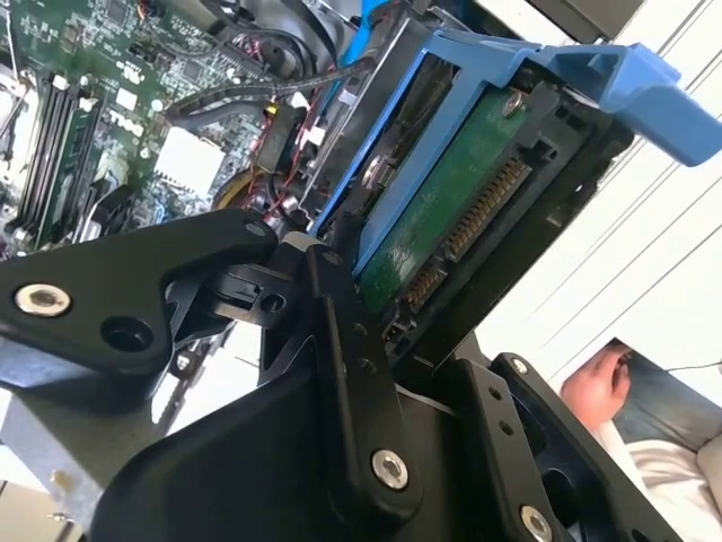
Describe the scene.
A black gripper is holding a drive-like part in a coloured plastic carrier, with its connector end facing the camera. Behind it, at the upper left, is an open computer with a motherboard, cables and slots. A person's hand and clothing are visible at the lower right, next to a white surface with grooves.
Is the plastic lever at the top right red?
No, it's blue.
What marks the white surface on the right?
It has thin, dark parallel lines running diagonally across it.
Quick one: depth of the green circuit board located at (x=434, y=220) (centimetres)?
10.7
